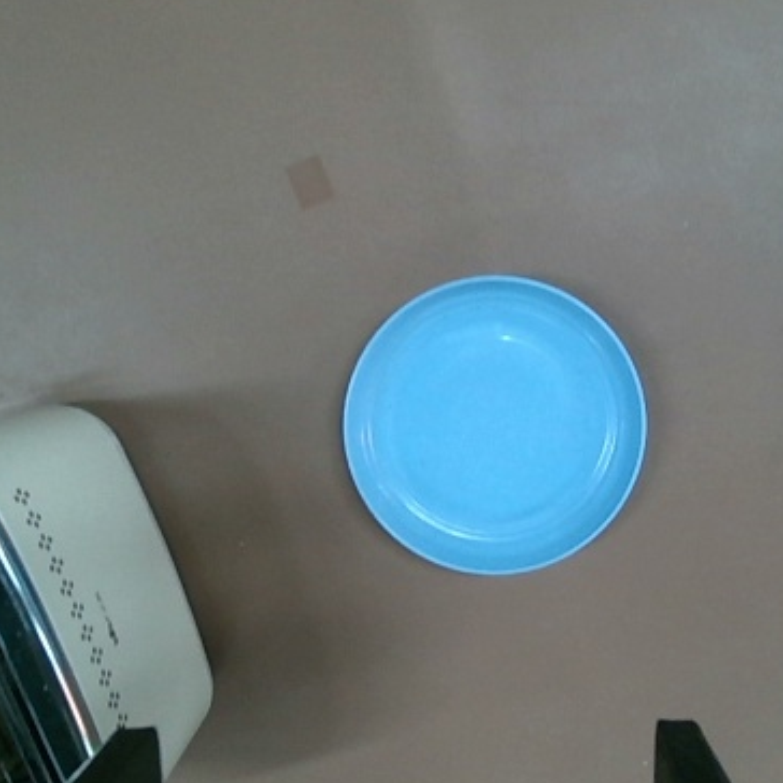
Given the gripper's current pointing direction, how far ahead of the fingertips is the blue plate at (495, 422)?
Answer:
40.1 cm
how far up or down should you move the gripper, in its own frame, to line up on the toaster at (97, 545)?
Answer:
down 3.3 cm
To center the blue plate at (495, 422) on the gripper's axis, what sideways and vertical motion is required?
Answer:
right 2.9 cm / up 3.0 cm
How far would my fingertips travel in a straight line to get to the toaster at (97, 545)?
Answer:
36.9 cm
